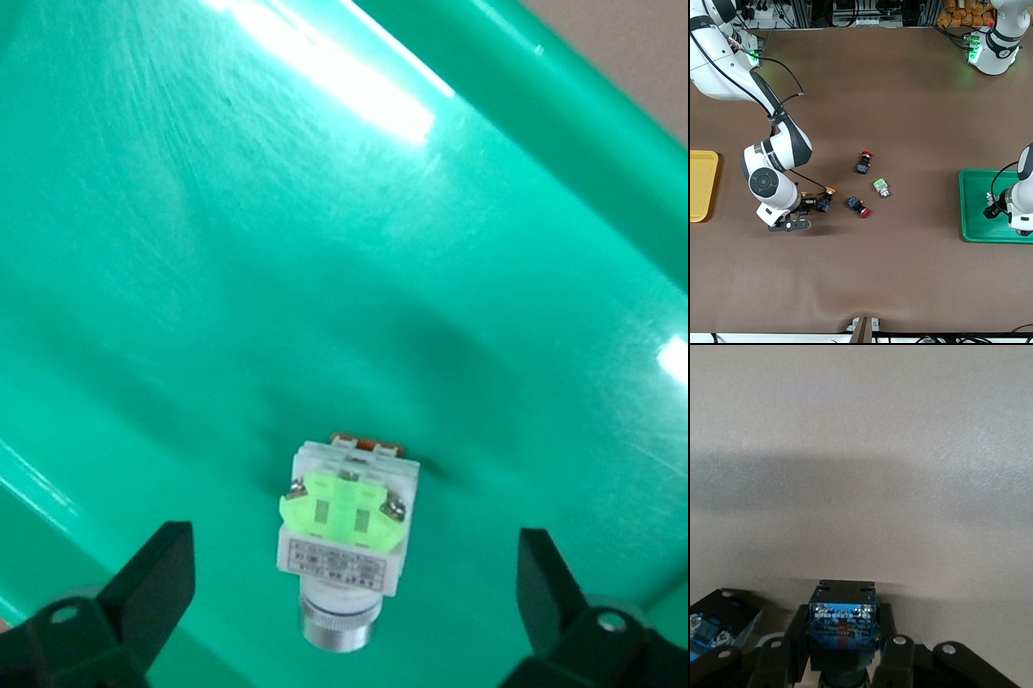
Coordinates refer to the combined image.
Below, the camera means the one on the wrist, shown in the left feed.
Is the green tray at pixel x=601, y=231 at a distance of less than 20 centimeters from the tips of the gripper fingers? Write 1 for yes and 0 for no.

1

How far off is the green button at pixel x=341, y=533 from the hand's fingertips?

0.010 meters

